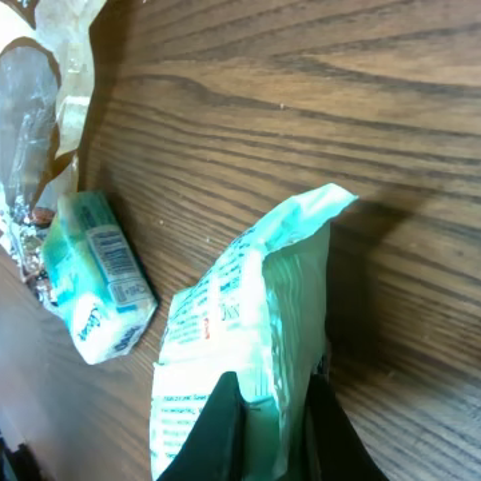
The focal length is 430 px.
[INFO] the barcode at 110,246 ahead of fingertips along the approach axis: 11.7 cm.
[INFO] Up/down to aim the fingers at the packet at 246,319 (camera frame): Up.
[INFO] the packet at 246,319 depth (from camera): 8.6 cm.
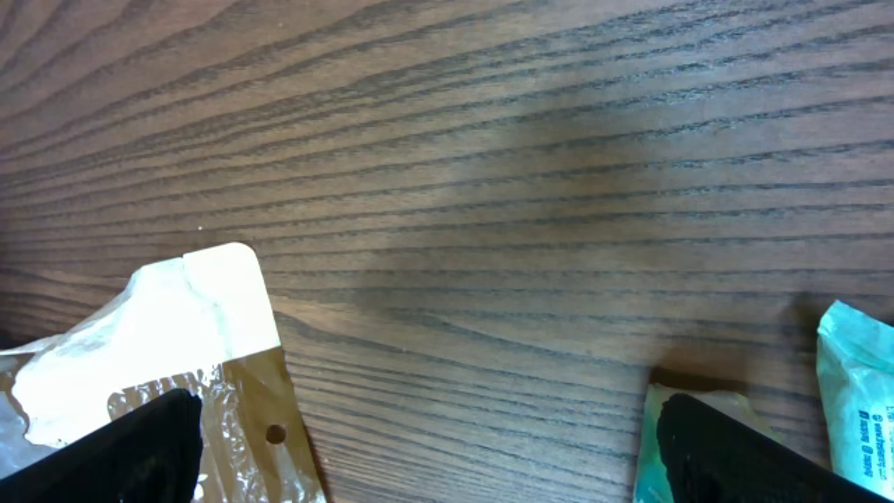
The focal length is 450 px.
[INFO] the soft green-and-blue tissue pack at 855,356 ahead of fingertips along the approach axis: 1.0 cm.
